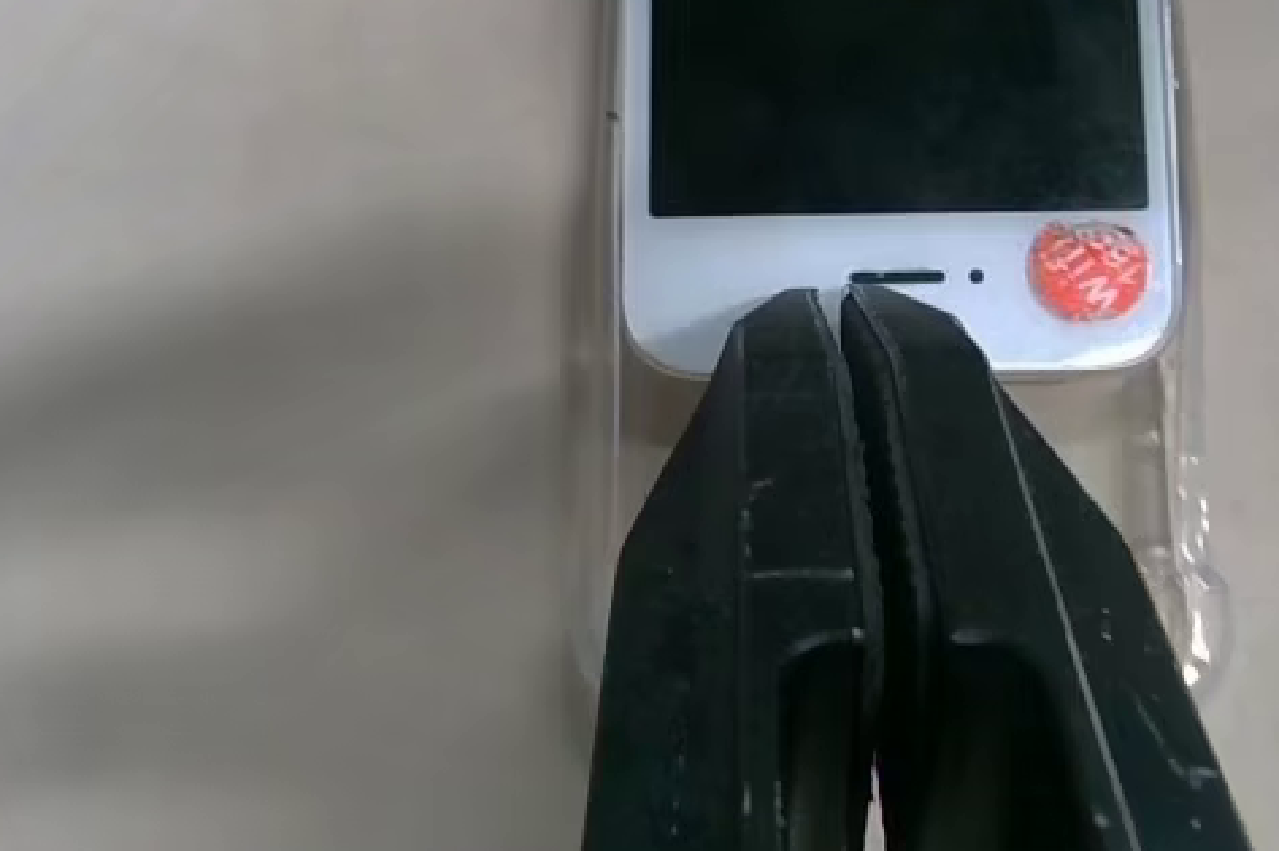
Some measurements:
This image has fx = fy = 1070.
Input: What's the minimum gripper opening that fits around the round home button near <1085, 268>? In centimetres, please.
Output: Around 1.1 cm
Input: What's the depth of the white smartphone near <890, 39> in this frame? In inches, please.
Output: Around 4.2 in
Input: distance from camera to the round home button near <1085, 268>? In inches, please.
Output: Around 3.9 in
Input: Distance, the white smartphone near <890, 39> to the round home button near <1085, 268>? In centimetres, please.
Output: Around 3.0 cm
